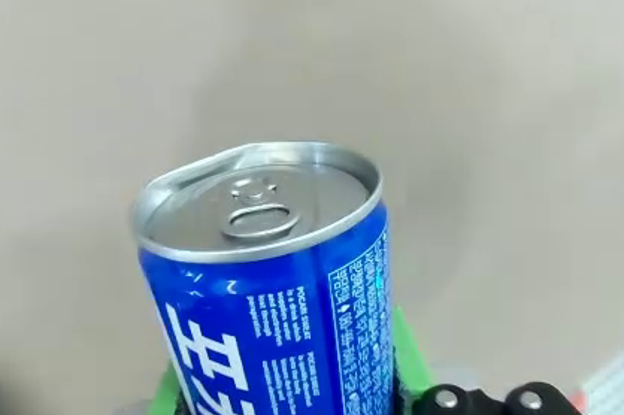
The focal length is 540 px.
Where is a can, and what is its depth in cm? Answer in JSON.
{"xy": [264, 238], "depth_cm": 9.4}
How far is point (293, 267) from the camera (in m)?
0.092
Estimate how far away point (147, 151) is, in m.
0.198
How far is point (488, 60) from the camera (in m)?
0.196
